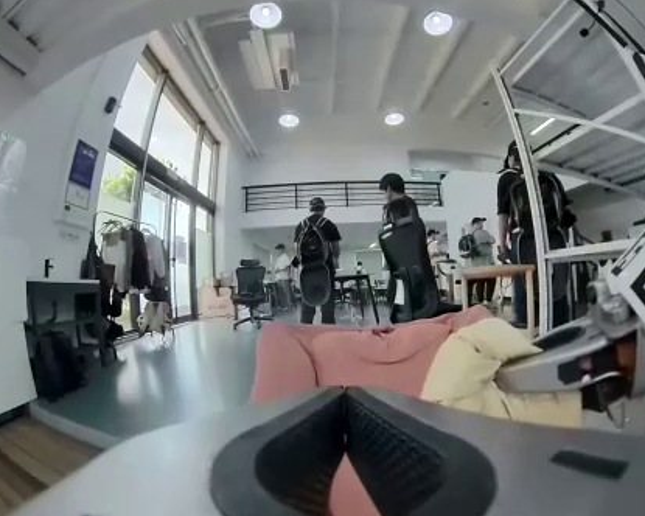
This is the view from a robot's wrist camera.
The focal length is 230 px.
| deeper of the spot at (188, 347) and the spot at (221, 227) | The spot at (221, 227) |
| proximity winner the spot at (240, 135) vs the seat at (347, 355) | The seat at (347, 355) |
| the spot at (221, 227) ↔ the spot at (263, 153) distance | 9.3 ft |
